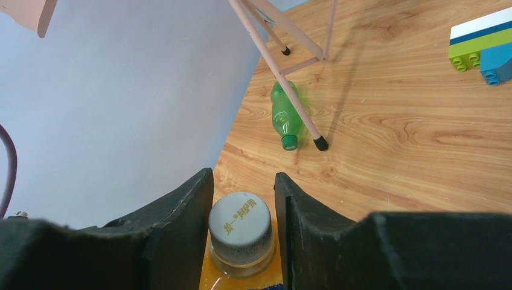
From the gripper camera's point of view, where exactly is the green bottle? Please answer with x, y, z in centimeters using the axes x right, y down, z forward.
=> (6.6, -4.4, 51.1)
